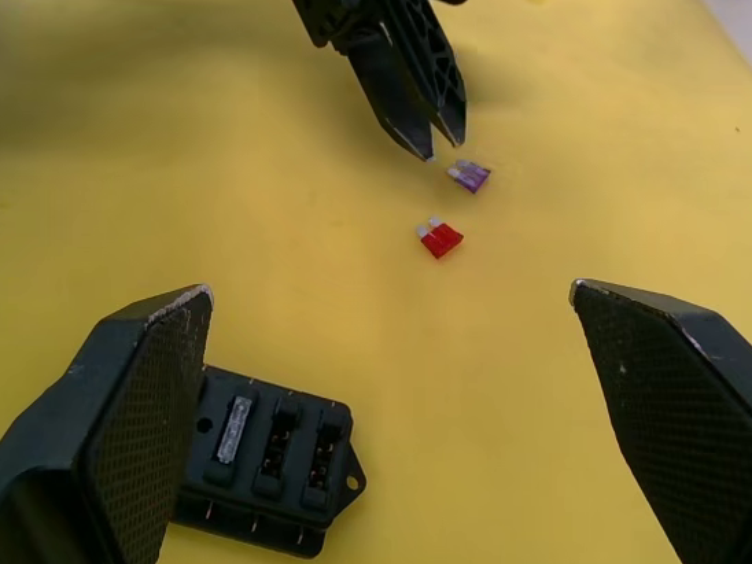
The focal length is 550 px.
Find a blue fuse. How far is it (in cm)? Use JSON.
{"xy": [470, 173], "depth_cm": 28.7}
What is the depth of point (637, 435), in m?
0.084
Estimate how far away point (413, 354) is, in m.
0.226
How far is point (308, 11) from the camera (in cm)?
25.5
